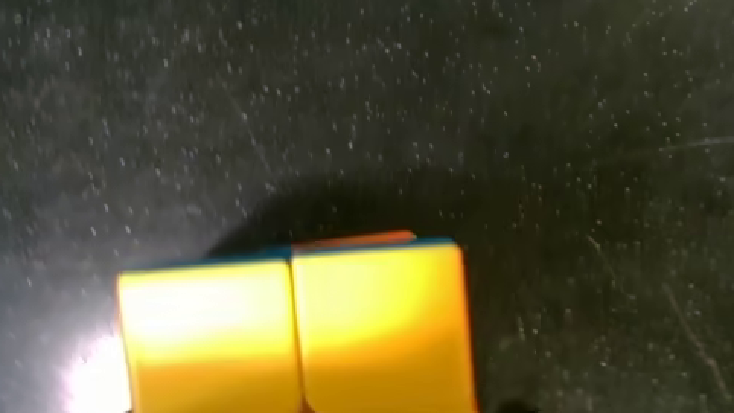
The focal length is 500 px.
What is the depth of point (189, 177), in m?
0.12
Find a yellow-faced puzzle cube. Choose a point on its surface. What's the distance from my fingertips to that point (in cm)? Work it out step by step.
Where the fingertips would meet: pixel (338, 405), depth ≈ 9.9 cm
Yellow-faced puzzle cube: pixel (300, 348), depth ≈ 7.3 cm
Forward = object depth − fingertip depth = 7.3 − 9.9 = -2.6 cm
Right of the fingertips ≈ -0.6 cm
Down from the fingertips ≈ -1.7 cm
Distance = √(forward² + right² + down²) = √((-2.6)² + (-0.6)² + (-1.7)²) = 3.2 cm
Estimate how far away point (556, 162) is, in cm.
12.3
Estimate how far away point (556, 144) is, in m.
0.12
